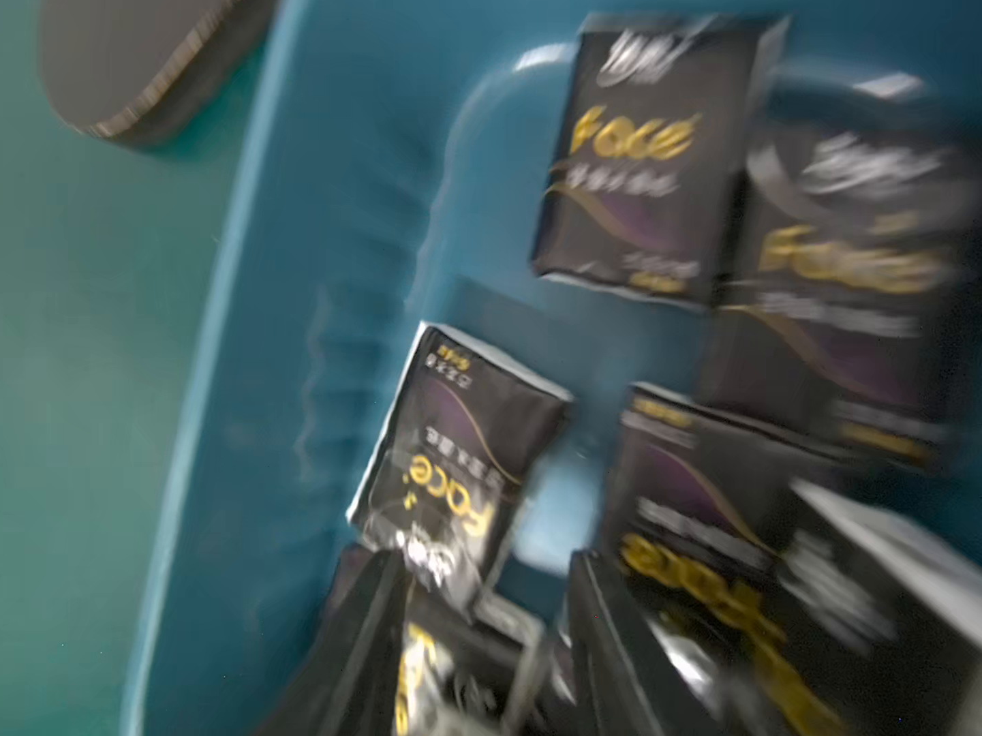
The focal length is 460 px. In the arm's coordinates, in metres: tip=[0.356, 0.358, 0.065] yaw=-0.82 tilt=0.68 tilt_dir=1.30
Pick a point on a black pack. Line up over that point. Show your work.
Black pack: pixel (667, 96)
Going straight down, the gripper lands at: (512, 541)
Offset right in the picture ~ 0.041 m
Offset up in the picture ~ 0.103 m
Picture right, in the arm's axes = (cos(yaw), sin(yaw)) = (cos(-0.82), sin(-0.82)) = (0.682, -0.731)
Picture up, in the arm's axes = (-sin(yaw), cos(yaw)) = (0.731, 0.682)
Move = offset right * picture right + offset up * picture up = 0.041 * (0.682, -0.731) + 0.103 * (0.731, 0.682) = (0.103, 0.040) m
Goal = tip + move = (0.356, 0.358) + (0.103, 0.040) = (0.459, 0.398) m
Distance to move = sqrt(0.103**2 + 0.040**2) = 0.110 m
Lined up to begin with (within 0.02 m)? 0.110 >= 0.02, so no
